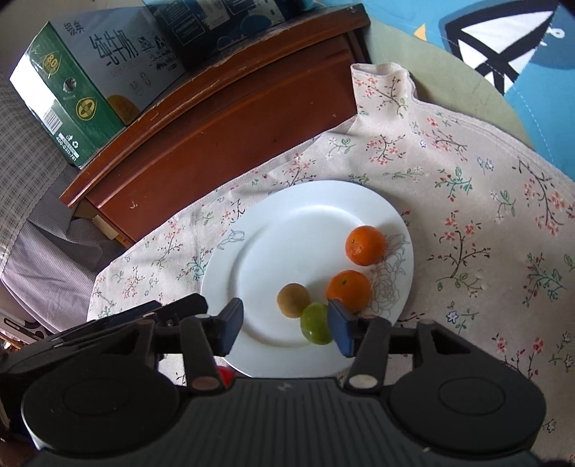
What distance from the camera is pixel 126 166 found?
311 mm

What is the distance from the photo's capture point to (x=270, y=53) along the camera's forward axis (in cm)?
23.8

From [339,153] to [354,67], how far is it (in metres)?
0.110

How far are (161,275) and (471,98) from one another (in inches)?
15.56

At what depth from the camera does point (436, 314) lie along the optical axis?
16.3 centimetres

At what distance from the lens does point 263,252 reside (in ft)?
0.900

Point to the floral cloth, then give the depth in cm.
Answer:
(467,200), 20.4 cm

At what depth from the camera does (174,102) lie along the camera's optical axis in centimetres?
25.7

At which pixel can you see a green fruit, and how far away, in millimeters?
[315,323], 177 millimeters

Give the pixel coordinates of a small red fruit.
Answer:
[225, 375]

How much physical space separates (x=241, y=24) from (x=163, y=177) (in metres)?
0.319

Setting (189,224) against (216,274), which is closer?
(216,274)

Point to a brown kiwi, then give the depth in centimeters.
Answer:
[293,299], 20.4 centimeters

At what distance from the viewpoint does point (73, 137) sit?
0.252 meters

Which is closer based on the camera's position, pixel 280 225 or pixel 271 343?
pixel 271 343

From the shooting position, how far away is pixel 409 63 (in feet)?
0.656

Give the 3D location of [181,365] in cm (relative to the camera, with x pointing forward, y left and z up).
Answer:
(23.9, 10.5, -12.7)

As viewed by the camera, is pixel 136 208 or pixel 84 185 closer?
pixel 84 185

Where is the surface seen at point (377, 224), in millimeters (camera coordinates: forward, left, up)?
(225, -82, 15)

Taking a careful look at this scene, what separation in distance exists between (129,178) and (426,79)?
381 mm

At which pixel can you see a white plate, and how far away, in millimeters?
(272, 236), 282 millimeters

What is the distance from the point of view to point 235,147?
33.3cm
